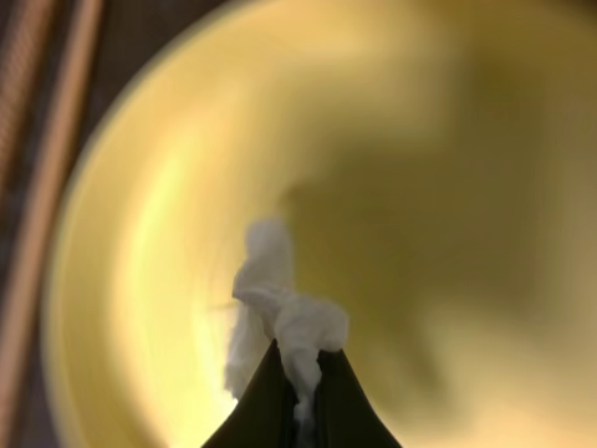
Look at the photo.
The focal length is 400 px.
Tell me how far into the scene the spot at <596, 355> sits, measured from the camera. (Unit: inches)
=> 4.4 inches
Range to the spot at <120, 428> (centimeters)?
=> 12.3 centimeters
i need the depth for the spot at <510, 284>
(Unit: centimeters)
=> 11.6 centimeters
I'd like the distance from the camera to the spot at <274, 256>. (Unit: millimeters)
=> 120 millimeters
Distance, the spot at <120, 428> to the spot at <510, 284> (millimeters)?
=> 125 millimeters
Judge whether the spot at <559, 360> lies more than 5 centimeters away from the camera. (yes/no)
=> yes
